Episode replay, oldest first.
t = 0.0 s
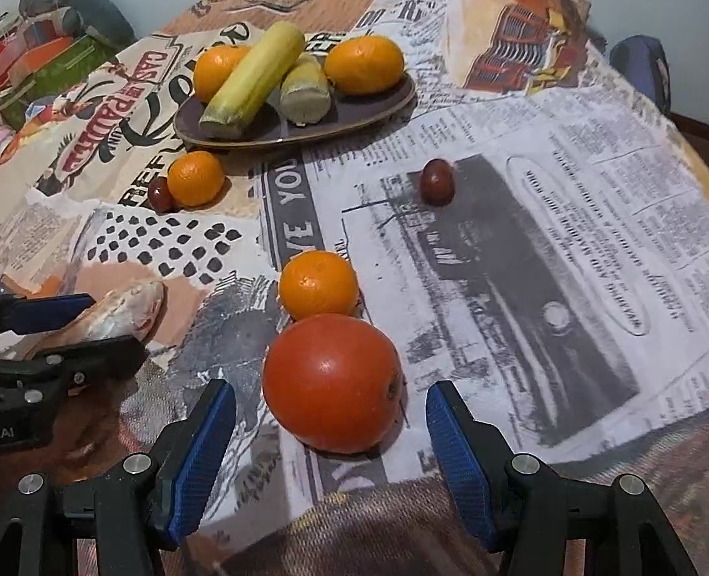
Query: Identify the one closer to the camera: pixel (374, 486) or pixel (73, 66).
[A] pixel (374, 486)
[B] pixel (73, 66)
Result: A
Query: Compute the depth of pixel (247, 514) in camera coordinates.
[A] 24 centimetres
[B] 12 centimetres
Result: B
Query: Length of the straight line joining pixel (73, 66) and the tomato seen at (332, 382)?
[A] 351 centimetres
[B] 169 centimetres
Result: B
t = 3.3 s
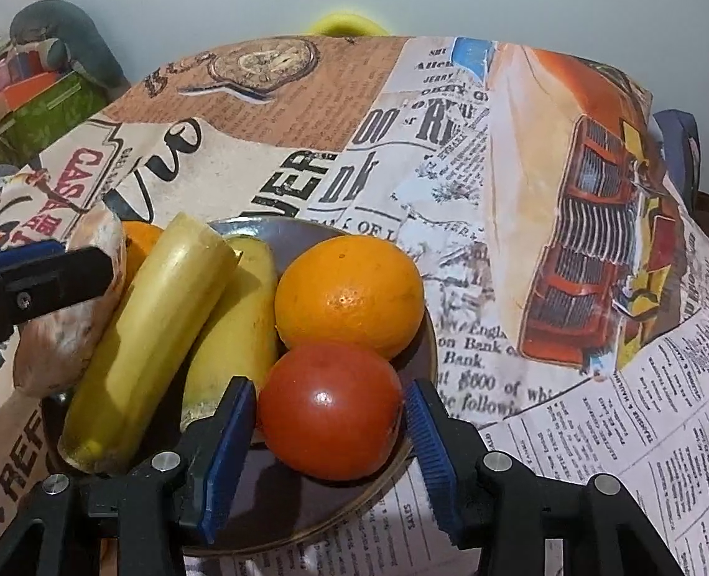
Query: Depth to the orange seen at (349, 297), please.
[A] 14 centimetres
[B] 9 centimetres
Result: A
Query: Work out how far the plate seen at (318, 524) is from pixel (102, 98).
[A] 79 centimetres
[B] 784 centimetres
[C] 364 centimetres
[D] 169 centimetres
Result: D
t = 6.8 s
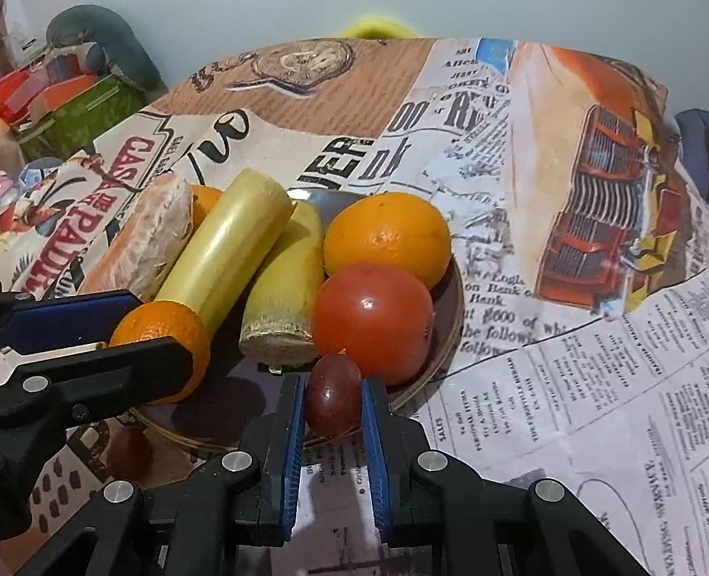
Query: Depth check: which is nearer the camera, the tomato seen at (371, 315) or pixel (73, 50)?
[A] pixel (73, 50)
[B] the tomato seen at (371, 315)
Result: B
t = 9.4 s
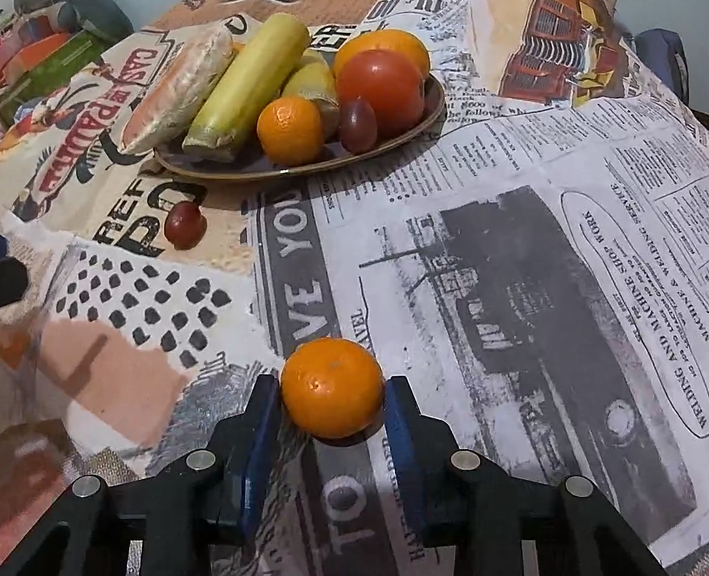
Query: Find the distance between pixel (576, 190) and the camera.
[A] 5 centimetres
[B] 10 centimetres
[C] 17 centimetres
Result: C
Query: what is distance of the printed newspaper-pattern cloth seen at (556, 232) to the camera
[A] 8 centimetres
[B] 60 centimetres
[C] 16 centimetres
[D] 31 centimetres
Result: C
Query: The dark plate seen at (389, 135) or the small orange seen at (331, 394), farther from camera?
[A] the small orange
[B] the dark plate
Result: B
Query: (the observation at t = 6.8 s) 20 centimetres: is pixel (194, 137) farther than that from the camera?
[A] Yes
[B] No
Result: A
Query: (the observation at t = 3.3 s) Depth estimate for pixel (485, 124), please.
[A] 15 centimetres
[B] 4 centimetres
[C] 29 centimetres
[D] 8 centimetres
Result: C
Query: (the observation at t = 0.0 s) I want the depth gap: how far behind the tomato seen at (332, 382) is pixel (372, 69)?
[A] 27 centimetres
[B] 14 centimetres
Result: B
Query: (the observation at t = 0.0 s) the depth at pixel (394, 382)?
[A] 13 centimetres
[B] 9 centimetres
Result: A
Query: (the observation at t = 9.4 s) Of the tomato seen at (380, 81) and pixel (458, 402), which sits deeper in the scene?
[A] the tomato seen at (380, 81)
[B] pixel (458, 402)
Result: A
